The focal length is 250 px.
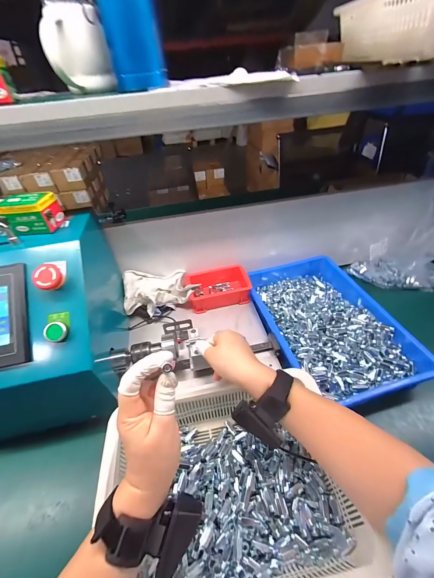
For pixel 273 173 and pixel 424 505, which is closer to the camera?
pixel 424 505

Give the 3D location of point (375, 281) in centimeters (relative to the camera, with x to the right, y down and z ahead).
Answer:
(42.6, -1.9, 66.9)

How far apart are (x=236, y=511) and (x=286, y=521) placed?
6.6cm

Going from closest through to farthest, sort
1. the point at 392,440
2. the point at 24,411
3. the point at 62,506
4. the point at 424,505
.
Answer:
1. the point at 424,505
2. the point at 392,440
3. the point at 62,506
4. the point at 24,411

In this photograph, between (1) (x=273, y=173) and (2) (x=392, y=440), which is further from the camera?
(1) (x=273, y=173)

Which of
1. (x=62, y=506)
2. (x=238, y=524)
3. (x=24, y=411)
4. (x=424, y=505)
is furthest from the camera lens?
(x=24, y=411)

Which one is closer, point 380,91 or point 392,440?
point 392,440

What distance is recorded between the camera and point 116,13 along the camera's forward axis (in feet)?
1.010

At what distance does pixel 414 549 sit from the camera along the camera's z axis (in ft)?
0.709

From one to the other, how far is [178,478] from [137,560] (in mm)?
154

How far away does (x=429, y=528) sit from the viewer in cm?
21.6

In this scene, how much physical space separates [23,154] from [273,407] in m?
2.753

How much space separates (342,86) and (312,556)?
2.065 feet

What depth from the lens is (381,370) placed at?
0.452 m

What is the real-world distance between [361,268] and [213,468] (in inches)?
23.93

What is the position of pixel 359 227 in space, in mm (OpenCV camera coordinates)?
(380, -163, 662)

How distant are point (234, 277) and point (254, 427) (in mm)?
387

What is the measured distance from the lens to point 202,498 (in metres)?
0.354

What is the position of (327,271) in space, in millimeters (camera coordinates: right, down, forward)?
(296, -47, 666)

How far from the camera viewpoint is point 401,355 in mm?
470

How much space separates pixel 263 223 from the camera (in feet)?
2.279

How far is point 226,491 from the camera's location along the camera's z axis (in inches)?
14.05

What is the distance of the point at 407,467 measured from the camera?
0.250 m
